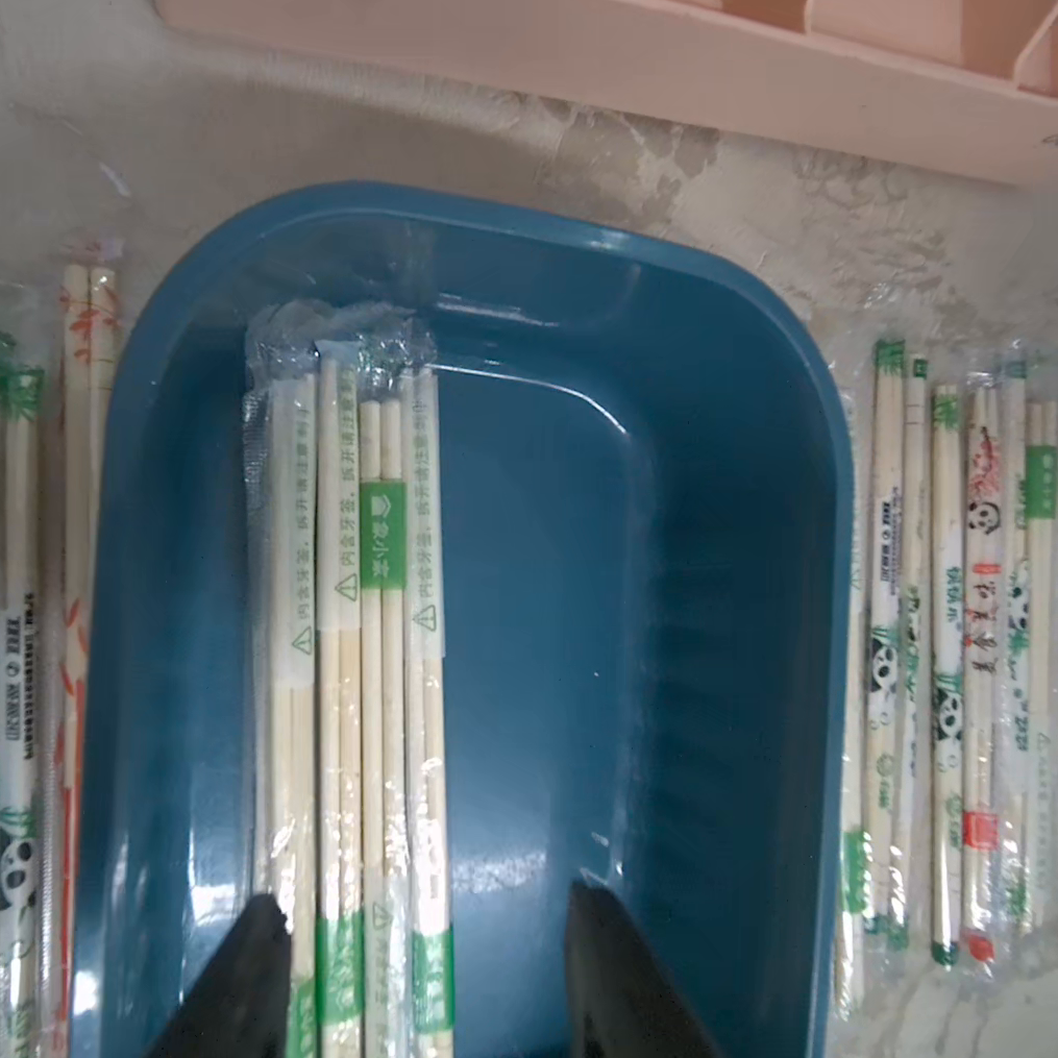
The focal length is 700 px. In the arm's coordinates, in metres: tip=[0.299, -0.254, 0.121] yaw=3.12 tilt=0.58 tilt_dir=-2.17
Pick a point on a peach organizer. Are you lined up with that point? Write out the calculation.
Peach organizer: pixel (1011, 53)
Spot straight below the gripper: (323, 753)
Offset right in the image: about 0.190 m
Offset up in the image: about 0.181 m
Image right, in the arm's axes = (cos(yaw), sin(yaw)) = (cos(3.12), sin(3.12)) = (-1.000, 0.022)
Image up, in the arm's axes = (-sin(yaw), cos(yaw)) = (-0.022, -1.000)
Move = offset right * image right + offset up * image up = 0.190 * (-1.000, 0.022) + 0.181 * (-0.022, -1.000) = (-0.194, -0.177) m
New position = tip + move = (0.299, -0.254) + (-0.194, -0.177) = (0.105, -0.431) m
Distance to move = sqrt((-0.194)^2 + (-0.177)^2) = 0.263 m
Lined up (within 0.02 m)? 0.263 >= 0.02, so no
